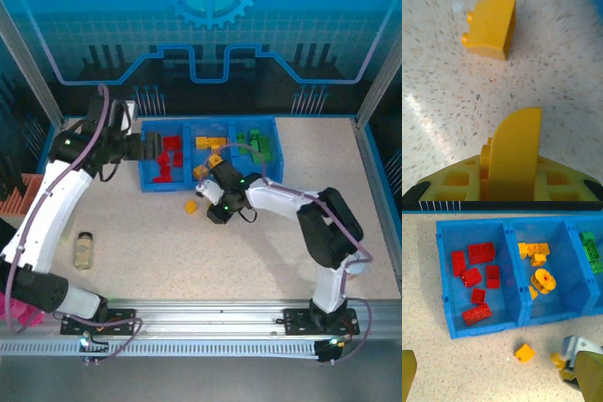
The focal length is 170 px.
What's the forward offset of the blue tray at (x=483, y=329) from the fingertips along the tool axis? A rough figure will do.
0.21 m
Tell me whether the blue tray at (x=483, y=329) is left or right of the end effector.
left
